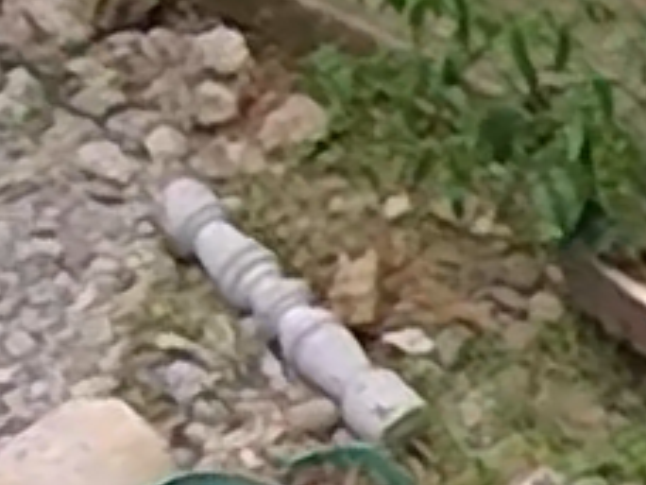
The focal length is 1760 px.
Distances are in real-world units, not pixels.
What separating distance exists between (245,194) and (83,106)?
234 millimetres

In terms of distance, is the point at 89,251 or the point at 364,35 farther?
the point at 364,35

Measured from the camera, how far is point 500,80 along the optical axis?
1.98 meters

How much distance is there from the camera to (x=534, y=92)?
6.495ft

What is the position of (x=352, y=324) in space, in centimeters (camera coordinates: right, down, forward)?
(3.4, 9.6, 205.0)

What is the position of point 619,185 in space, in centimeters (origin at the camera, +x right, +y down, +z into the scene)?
(34.8, -6.7, 208.6)

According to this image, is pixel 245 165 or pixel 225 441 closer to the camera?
pixel 225 441

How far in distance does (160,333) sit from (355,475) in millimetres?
416

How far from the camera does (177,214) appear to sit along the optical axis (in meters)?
2.08

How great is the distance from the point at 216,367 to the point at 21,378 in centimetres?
21.9

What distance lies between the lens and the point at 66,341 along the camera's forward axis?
1944 mm

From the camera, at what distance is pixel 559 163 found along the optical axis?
6.700 ft

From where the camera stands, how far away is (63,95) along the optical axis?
2.19 meters

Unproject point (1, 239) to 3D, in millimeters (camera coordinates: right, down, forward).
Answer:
(-376, -3, 2045)

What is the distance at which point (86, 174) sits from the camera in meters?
2.17

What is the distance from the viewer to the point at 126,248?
6.816ft

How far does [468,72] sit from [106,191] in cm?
48.6

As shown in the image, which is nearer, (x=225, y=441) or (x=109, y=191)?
(x=225, y=441)

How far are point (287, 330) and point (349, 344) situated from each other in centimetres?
9.8

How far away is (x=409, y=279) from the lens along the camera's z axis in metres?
2.20

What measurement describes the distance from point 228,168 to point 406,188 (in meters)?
0.24
